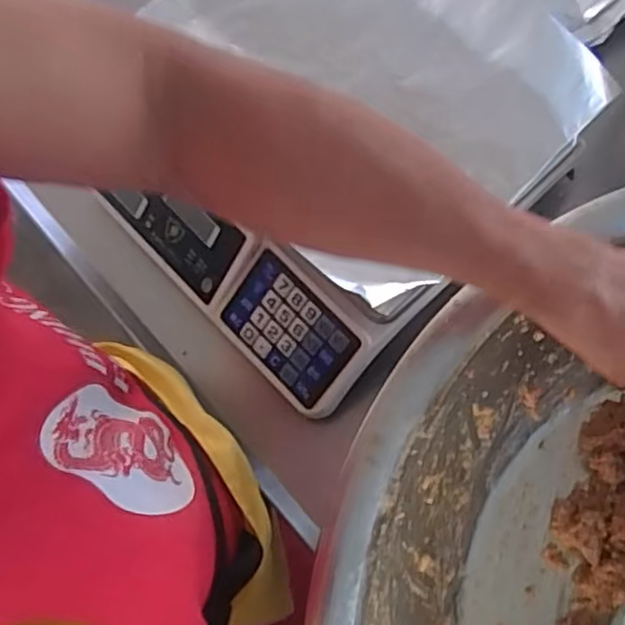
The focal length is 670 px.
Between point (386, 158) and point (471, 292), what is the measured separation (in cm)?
12.2

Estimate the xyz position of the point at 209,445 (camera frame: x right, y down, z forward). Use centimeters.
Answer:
(-6.8, 9.8, 49.1)

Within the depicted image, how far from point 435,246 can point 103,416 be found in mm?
206

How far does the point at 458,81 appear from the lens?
56.6 centimetres

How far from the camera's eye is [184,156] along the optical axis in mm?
332

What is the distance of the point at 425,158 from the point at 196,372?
0.349 m

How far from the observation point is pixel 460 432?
491mm

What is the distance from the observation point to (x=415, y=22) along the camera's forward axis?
1.944 feet

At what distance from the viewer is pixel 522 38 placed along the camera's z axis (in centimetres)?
56.1

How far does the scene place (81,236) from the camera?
2.225ft

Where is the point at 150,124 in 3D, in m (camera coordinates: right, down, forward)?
(-0.068, -0.081, 0.324)

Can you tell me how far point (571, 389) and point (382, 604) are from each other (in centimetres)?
24.9

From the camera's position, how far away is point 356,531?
0.385 m

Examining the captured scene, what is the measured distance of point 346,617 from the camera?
0.368 meters

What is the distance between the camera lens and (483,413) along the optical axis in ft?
1.650

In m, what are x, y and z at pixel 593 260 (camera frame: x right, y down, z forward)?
(0.149, -0.026, 0.337)
